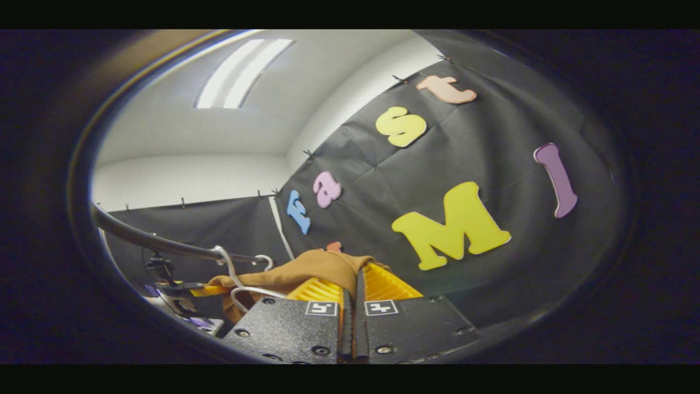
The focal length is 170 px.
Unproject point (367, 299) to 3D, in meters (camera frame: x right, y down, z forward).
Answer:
(0.010, 0.059, 0.083)

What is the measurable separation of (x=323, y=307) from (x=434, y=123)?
599 millimetres

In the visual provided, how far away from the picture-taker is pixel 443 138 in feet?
1.357

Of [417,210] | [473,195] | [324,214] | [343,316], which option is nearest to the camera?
[343,316]

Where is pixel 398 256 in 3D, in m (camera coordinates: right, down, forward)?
(0.199, 0.218, 0.636)

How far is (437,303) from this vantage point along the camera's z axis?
6.1 centimetres

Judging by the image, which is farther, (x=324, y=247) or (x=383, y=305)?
(x=324, y=247)

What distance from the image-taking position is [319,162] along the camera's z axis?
34.05 inches

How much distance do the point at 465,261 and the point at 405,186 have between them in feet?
1.267

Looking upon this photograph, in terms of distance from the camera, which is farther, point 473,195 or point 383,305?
point 473,195

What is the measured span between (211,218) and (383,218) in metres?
1.311

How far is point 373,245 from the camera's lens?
70.3 centimetres

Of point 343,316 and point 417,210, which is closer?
point 343,316

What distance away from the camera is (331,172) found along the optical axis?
808 mm

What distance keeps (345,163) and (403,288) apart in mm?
716

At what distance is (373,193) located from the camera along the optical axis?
65.3cm

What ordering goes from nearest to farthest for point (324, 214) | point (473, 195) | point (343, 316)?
point (343, 316)
point (473, 195)
point (324, 214)

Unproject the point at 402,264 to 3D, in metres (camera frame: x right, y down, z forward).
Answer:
(0.217, 0.253, 0.628)

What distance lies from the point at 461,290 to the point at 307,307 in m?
0.686

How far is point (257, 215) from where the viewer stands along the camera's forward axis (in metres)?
1.058

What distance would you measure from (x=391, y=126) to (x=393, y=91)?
212 millimetres

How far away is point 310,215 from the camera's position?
96.8 cm

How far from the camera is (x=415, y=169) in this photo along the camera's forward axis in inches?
20.23
